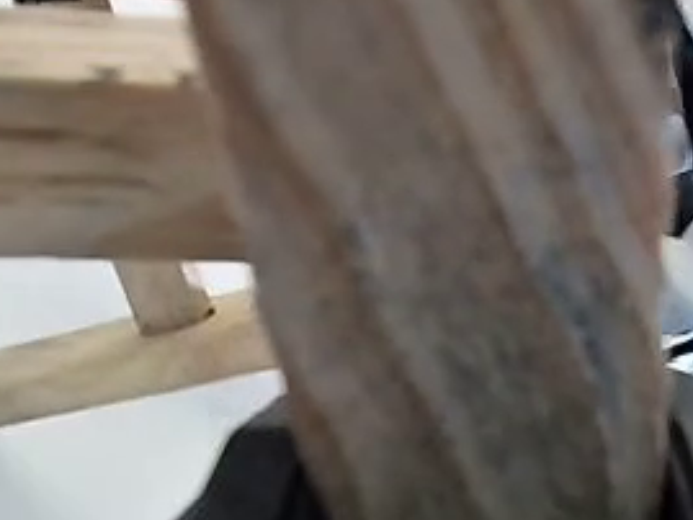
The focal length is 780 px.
What's the distance to point 45,111 from the camera position in centimeters?
=> roughly 7.5 cm
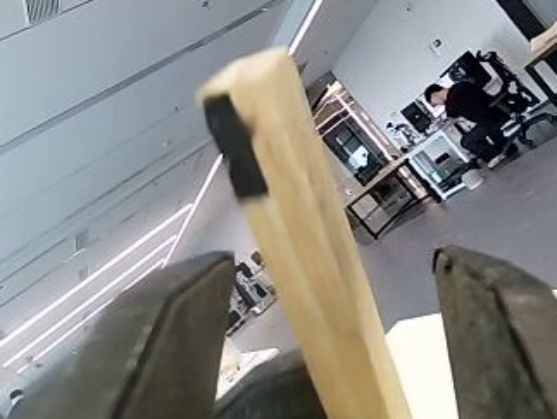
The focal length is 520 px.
What's the distance to point 461,257 from the camera position in centimeters?
=> roughly 9.0 cm
